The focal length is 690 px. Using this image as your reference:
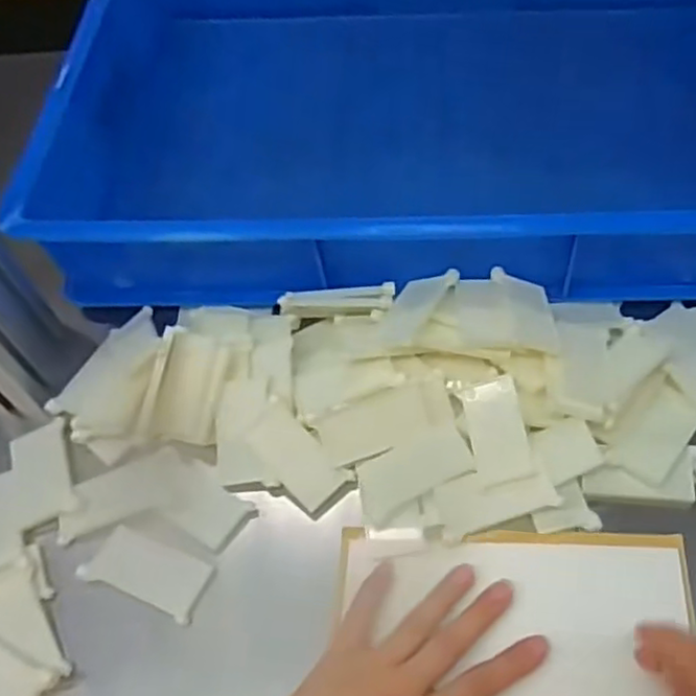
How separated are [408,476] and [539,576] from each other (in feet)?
0.331

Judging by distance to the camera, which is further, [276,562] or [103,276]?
[103,276]

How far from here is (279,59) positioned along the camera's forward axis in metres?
0.718

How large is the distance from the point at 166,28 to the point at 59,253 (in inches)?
12.50

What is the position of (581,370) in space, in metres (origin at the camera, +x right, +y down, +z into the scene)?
(0.152, 0.015, 0.438)

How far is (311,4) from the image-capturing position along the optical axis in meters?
0.739

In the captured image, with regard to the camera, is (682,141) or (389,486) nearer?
(389,486)

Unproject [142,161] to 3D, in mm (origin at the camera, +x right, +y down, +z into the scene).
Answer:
(-169, -153, 625)

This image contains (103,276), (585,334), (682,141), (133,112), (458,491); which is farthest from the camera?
(133,112)

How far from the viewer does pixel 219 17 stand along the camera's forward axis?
73.3 cm

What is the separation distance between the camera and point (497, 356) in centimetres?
44.9

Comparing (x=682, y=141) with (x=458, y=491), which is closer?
(x=458, y=491)

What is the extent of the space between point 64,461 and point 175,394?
85mm

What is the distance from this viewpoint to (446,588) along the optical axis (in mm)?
384

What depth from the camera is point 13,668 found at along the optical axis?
0.391 m

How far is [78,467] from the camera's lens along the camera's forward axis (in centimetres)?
47.1

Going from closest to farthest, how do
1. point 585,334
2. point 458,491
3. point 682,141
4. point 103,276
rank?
point 458,491 < point 585,334 < point 103,276 < point 682,141

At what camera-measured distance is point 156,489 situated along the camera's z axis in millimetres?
458

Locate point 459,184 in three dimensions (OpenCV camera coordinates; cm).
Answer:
(9.9, -14.2, 62.2)

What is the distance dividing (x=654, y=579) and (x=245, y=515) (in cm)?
25.4

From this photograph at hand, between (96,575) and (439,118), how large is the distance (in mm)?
480

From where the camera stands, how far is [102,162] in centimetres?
61.2

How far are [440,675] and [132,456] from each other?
0.255 meters
